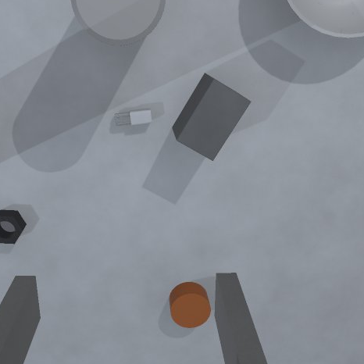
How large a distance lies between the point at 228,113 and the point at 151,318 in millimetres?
273

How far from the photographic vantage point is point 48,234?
481 millimetres

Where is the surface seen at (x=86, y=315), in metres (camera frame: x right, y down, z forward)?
(-0.114, 0.159, 0.520)

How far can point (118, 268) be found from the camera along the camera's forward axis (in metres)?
0.503

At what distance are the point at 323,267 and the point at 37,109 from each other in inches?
14.39

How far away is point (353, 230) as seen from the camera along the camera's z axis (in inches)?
20.24

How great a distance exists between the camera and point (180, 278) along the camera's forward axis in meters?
0.515

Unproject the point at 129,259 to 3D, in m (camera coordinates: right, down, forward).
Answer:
(-0.060, 0.089, 0.501)

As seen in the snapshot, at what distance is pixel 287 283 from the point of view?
1.740 feet

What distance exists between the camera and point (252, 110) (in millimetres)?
456

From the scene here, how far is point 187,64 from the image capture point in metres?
0.435

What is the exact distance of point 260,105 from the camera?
1.495ft

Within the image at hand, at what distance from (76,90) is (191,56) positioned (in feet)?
0.387

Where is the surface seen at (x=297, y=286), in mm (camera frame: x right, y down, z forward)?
(137, 123, 533)

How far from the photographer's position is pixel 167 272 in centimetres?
51.0
